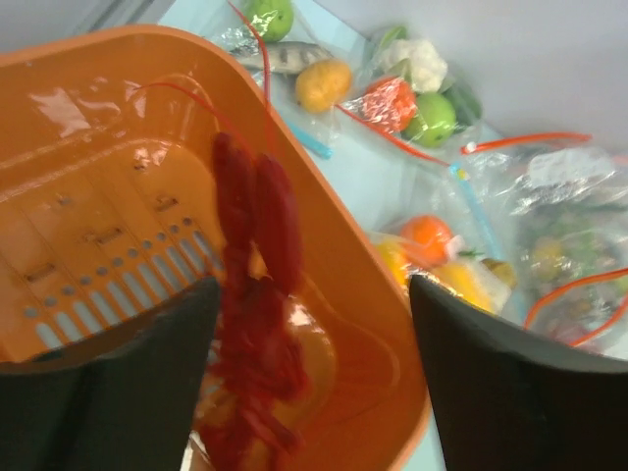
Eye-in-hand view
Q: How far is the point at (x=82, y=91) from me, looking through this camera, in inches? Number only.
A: 12.6
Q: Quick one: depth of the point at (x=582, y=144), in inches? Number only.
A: 25.2
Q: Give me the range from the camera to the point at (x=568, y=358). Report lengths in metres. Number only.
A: 0.067
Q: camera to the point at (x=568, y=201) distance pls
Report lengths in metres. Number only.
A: 0.619
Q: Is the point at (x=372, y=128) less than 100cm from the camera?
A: yes
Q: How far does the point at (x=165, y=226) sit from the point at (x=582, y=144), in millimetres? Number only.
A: 671
